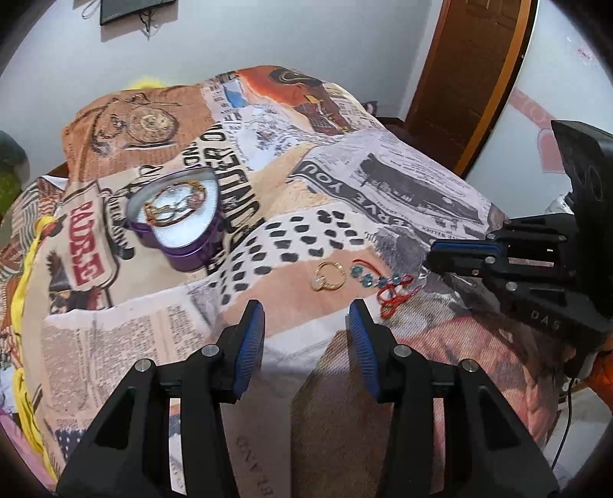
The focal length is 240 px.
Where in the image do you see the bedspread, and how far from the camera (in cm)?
(383, 176), 26.7 cm

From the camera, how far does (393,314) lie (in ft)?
0.430

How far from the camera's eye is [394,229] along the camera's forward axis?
18.8 centimetres

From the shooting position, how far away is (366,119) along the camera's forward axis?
0.503m

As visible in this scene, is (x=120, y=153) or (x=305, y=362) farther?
(x=120, y=153)

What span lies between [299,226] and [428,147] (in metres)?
2.087

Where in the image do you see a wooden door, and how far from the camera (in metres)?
[467, 76], 1.102 metres

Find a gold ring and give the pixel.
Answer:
(329, 277)

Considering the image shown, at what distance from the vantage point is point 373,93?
158.7 centimetres

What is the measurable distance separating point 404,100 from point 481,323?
7.634ft

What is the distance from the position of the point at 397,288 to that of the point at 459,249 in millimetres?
51

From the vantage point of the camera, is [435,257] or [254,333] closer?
[254,333]

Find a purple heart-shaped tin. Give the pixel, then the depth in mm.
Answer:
(179, 226), 179 mm

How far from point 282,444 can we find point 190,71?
56.82 inches

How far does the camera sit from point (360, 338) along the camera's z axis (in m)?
0.095

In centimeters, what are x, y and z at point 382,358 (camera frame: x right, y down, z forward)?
(2.7, 4.0, 7.5)

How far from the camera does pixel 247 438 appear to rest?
0.081 metres

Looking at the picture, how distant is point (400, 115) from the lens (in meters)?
1.882

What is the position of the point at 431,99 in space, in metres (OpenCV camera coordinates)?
(1.052, -1.249, 1.506)

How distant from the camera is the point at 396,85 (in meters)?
1.590
